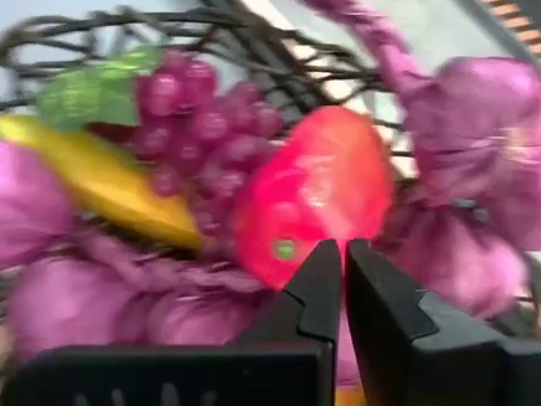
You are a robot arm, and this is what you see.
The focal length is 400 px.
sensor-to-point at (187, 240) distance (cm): 18.8
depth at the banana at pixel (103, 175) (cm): 17.4
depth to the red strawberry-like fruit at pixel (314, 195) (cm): 13.5
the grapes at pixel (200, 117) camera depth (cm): 17.4
